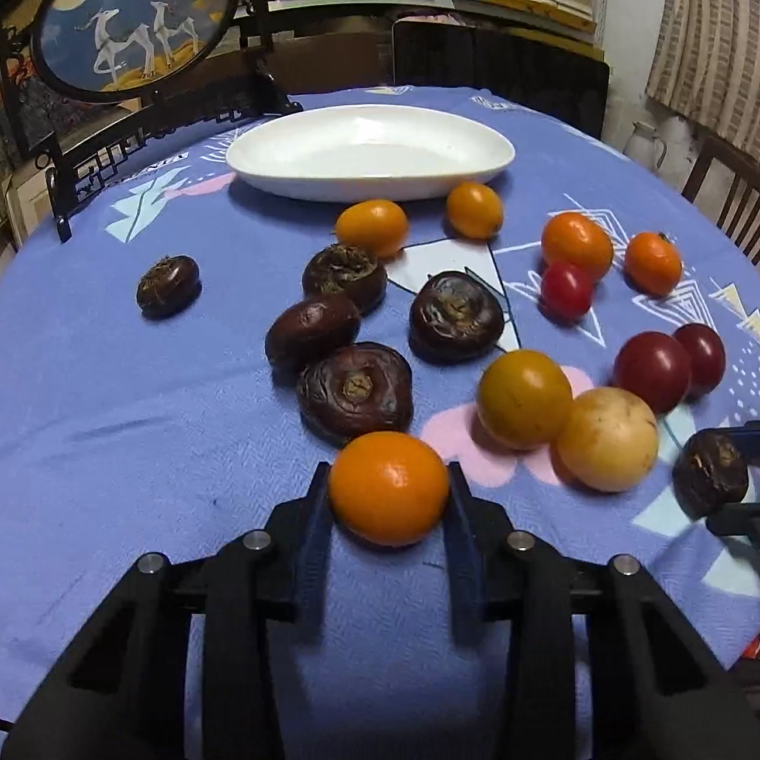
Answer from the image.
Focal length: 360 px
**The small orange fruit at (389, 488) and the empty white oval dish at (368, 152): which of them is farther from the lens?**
the empty white oval dish

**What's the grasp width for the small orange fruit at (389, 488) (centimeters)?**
3.6 centimeters

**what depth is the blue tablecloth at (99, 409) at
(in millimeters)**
141 millimeters

